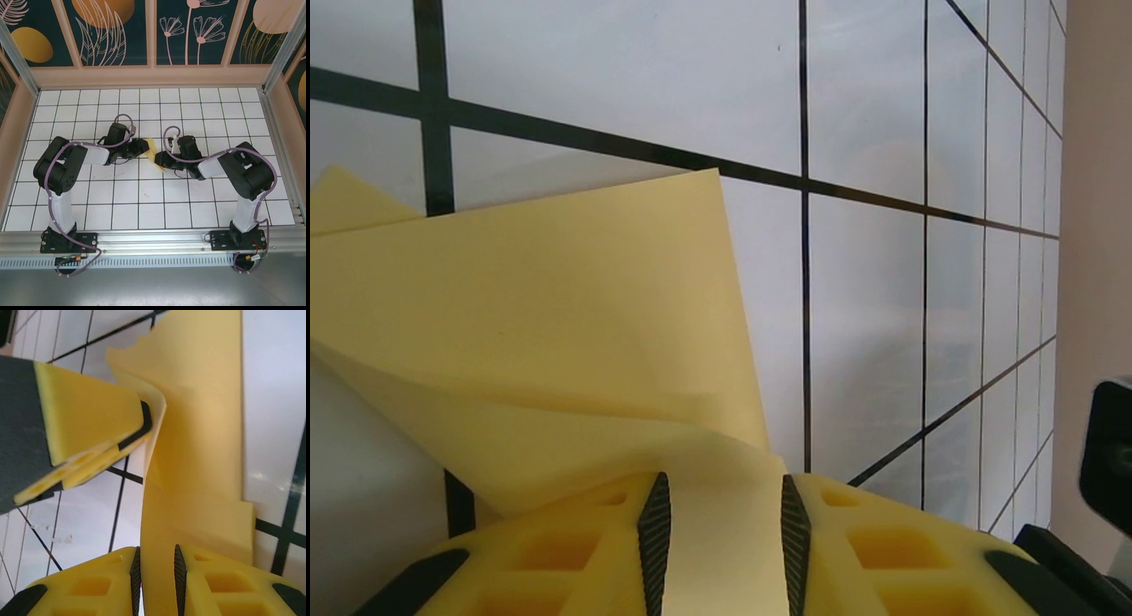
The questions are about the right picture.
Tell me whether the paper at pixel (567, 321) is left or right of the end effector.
Left.
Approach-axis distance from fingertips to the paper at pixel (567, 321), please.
10 mm.
